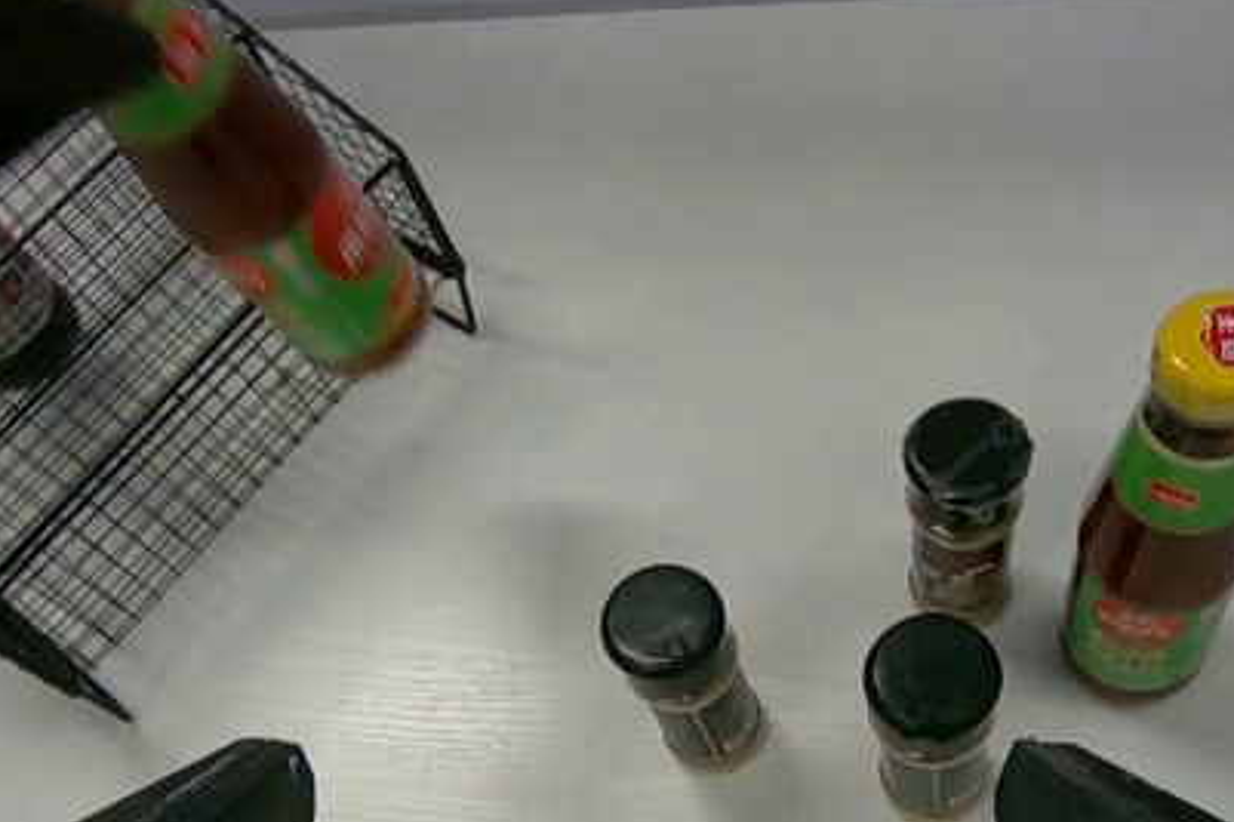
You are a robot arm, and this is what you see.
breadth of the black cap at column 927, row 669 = 0.040 m
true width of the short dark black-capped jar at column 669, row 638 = 0.036 m
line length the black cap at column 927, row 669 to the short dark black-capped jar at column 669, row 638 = 0.080 m
